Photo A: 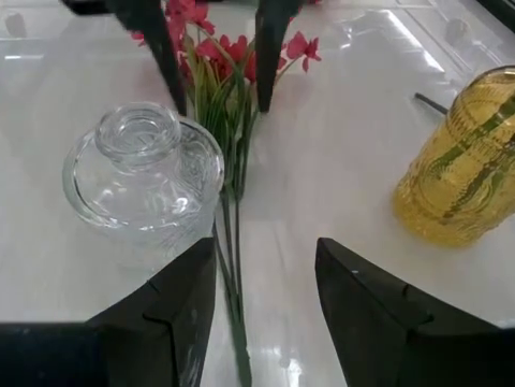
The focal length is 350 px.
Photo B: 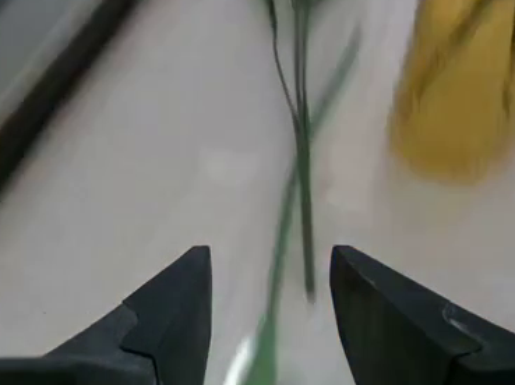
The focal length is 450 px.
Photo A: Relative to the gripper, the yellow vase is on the right.
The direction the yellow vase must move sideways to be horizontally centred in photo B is left.
